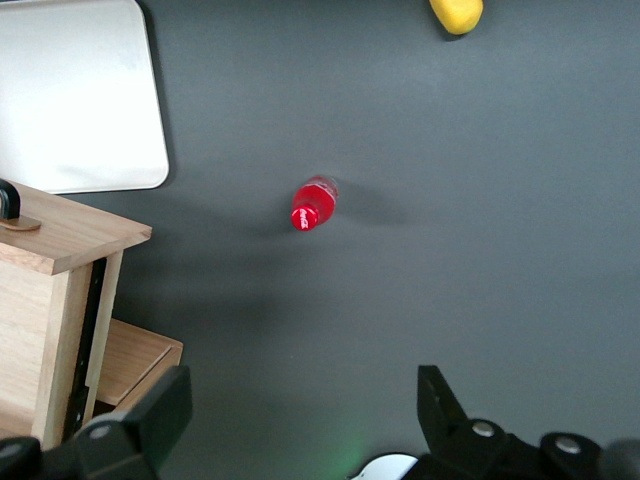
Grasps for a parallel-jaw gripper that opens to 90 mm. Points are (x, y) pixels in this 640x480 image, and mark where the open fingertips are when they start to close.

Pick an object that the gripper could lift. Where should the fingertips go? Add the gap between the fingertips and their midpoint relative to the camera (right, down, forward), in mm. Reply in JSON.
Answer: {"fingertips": [[288, 197], [333, 220]], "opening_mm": 56, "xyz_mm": [-15, -35, 430]}

